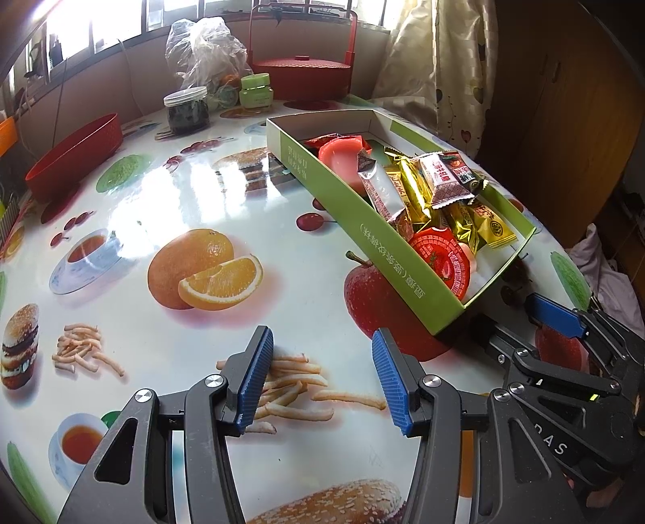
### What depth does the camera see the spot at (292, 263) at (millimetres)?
158 mm.

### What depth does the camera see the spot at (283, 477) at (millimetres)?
84 mm.

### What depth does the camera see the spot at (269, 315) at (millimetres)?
135 mm.

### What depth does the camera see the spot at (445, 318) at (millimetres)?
119 mm.

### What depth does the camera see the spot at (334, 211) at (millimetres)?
180 mm.

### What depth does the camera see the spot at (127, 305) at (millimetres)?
126 mm.

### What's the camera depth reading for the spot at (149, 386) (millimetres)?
101 mm.

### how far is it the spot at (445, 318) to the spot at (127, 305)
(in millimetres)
194 mm.

